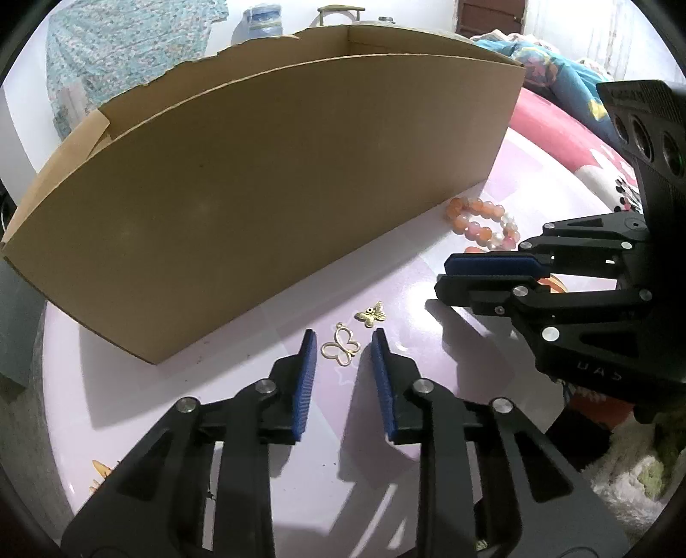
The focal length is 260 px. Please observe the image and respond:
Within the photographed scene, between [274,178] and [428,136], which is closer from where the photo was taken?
[274,178]

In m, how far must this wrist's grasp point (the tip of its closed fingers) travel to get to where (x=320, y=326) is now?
0.016

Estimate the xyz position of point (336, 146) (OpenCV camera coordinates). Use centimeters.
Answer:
(-0.3, -4.9, 9.2)

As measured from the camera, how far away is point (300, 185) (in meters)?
0.098

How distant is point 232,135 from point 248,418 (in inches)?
3.19

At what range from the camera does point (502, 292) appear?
0.108m

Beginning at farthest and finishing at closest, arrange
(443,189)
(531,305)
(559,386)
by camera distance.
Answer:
(443,189), (559,386), (531,305)

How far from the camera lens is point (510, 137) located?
0.763ft

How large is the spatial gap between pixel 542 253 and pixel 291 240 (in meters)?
0.130

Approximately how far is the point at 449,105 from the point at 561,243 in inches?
3.58

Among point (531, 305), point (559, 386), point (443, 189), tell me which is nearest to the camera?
point (531, 305)

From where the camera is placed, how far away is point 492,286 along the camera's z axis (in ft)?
0.366

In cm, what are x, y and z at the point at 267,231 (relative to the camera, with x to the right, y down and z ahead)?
(-3.3, -1.8, 10.6)

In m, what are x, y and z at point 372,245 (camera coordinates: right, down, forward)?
(0.017, -0.019, 0.164)

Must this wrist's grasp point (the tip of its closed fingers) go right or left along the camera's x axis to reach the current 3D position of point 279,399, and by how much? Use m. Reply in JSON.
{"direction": "left", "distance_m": 0.020}

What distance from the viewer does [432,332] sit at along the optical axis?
5.23 inches

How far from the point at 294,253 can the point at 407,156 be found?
2.94 inches

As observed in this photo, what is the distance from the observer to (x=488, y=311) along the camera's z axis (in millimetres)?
111

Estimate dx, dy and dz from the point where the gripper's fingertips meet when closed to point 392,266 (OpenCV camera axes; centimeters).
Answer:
(2.8, -4.0, 2.5)

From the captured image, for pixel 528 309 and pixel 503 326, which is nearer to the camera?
pixel 528 309

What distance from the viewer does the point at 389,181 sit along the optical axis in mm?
128

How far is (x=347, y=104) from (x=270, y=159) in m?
0.033

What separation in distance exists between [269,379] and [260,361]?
0.151 feet

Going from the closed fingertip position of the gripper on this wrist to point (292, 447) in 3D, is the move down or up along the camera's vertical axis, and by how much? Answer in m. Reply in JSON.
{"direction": "down", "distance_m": 0.045}

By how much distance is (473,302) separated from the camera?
4.49 inches

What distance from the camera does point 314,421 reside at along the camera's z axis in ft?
0.359

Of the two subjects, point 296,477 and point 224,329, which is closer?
point 296,477
